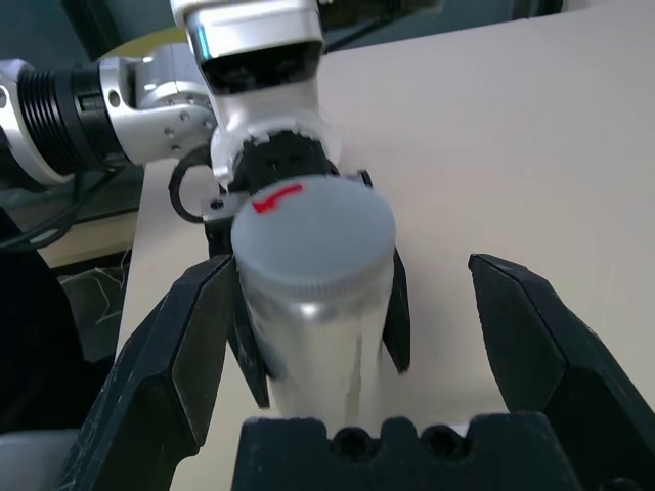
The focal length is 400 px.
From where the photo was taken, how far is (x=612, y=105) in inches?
18.06

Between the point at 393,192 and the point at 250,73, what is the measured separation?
0.250m

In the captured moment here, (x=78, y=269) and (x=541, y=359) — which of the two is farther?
(x=78, y=269)

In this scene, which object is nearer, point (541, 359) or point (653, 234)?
point (541, 359)

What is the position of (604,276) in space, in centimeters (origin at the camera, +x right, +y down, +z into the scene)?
(21.0, 2.3, 29.7)

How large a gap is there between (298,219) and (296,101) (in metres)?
0.085

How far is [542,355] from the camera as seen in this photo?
82 millimetres

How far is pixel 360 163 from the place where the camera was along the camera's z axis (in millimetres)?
427

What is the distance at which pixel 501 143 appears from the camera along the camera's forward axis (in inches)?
16.87

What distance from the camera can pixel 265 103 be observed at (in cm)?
18.2

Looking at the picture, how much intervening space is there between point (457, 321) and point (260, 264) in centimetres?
21.1

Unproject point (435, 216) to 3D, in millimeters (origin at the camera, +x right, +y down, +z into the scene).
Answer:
(102, -26, 361)

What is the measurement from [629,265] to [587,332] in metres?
0.284

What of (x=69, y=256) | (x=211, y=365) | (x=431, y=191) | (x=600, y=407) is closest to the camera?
(x=600, y=407)

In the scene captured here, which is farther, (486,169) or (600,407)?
(486,169)

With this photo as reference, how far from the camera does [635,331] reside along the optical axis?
264 millimetres

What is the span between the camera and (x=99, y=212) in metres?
1.242

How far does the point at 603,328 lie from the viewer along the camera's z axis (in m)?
0.268

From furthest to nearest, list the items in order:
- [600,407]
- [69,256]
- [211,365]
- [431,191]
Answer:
1. [69,256]
2. [431,191]
3. [211,365]
4. [600,407]

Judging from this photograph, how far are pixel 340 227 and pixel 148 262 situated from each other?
26.8 cm

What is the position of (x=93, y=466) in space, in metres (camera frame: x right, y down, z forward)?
(-0.036, 0.035, 0.063)

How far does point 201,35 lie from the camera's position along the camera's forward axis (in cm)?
14.1

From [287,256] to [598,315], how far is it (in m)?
0.261
